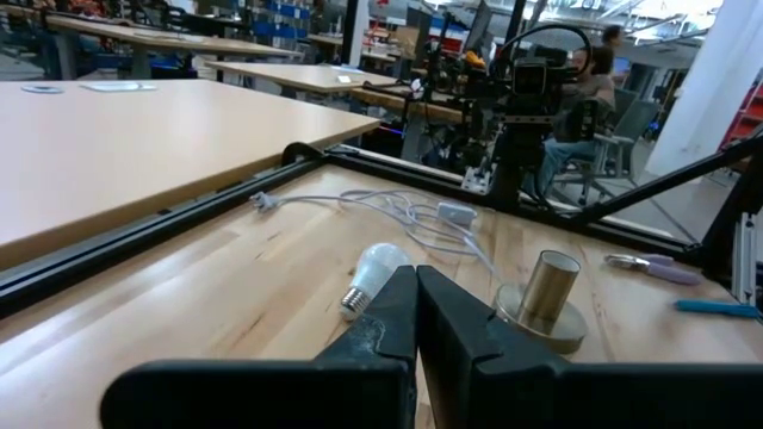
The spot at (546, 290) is 5 centimeters above the work surface.
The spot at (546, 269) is 7 centimeters above the work surface.
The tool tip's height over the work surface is 18 centimeters.
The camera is 24 centimeters above the work surface.
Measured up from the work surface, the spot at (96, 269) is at 0 centimeters.
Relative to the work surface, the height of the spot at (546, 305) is 3 centimeters.
